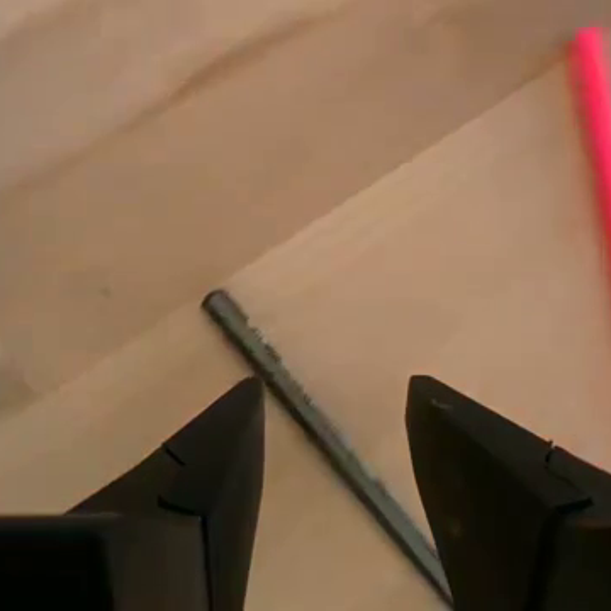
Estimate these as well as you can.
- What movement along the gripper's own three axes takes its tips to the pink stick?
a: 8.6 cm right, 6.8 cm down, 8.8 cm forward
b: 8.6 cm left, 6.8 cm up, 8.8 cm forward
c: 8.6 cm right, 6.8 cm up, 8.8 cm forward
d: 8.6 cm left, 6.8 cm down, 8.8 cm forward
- c
